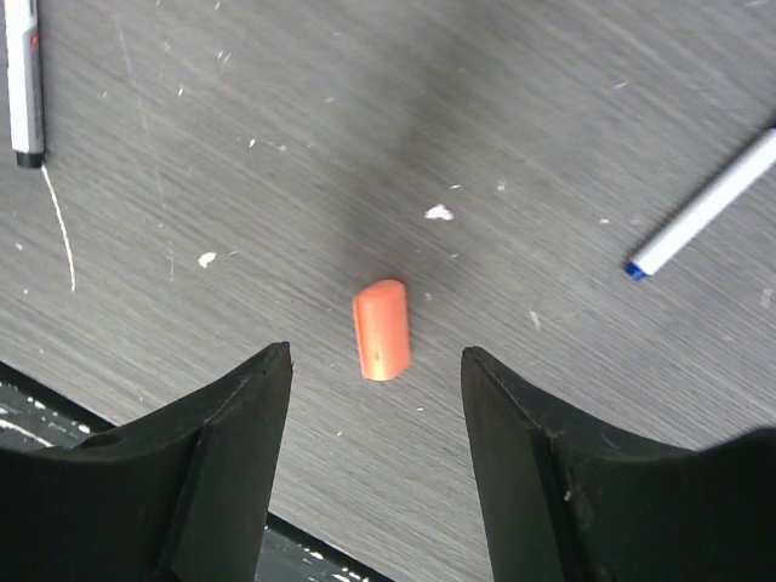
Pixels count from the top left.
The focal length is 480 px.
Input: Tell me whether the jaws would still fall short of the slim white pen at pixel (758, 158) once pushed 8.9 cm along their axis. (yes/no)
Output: No
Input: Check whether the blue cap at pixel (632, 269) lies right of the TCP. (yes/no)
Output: Yes
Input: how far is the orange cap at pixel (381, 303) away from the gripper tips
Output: About 5.0 cm
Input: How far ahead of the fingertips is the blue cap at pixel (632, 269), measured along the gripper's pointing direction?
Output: About 5.1 cm
